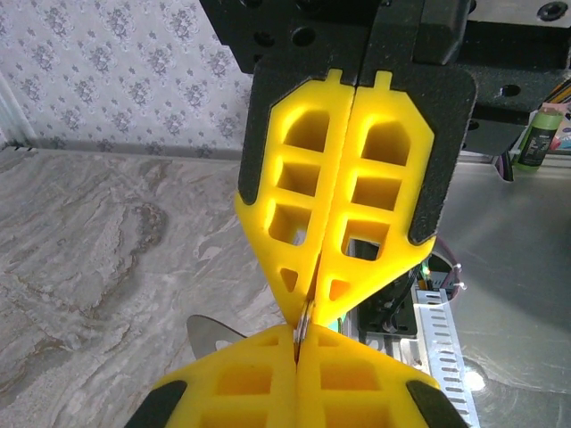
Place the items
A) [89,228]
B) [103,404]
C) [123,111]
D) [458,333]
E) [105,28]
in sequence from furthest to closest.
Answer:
[123,111] → [105,28] → [89,228] → [458,333] → [103,404]

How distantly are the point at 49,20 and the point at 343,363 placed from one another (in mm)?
800

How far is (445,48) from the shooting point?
0.076m

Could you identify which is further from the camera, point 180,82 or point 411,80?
point 180,82

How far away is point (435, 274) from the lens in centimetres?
49.1

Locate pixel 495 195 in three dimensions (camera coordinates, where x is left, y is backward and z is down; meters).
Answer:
(-0.362, -0.612, -0.033)

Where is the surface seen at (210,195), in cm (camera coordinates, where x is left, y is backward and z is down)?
(13.9, -61.3, -3.3)

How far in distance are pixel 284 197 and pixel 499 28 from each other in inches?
2.89

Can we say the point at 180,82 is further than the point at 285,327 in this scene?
Yes

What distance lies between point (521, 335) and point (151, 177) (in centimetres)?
62.4

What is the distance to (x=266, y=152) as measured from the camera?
89 millimetres

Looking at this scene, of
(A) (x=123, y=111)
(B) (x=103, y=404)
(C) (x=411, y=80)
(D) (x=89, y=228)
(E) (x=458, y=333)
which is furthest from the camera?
(A) (x=123, y=111)

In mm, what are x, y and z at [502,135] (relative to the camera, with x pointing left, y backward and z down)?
(-72, -118, -27)

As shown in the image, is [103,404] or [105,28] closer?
[103,404]

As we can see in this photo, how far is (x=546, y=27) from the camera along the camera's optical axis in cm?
8.8

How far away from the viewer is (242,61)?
0.387 ft

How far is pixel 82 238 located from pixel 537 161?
2.638 feet

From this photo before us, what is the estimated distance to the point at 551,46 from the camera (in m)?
0.094

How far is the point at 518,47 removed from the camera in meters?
0.096

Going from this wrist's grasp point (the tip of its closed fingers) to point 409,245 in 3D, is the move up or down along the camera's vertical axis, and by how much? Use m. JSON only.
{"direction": "up", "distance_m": 0.028}

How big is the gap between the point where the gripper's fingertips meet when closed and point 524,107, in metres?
0.101

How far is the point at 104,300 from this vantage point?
45.5 cm

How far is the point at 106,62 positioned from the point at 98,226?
0.331 meters

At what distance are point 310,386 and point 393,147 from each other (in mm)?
58

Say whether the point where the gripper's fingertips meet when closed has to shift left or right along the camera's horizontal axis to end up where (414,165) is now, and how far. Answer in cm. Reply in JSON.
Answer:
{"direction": "right", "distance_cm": 2.7}

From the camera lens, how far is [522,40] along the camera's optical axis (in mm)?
95

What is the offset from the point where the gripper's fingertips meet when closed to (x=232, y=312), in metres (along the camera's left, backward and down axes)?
(0.074, -0.350, 0.089)
